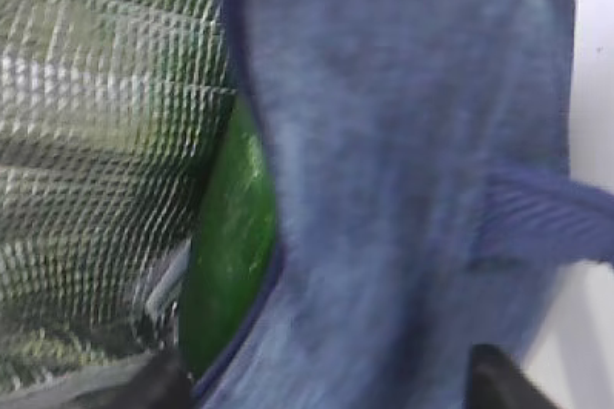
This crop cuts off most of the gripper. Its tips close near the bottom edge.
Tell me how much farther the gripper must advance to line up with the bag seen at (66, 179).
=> roughly 5.3 inches
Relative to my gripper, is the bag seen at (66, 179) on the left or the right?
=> left
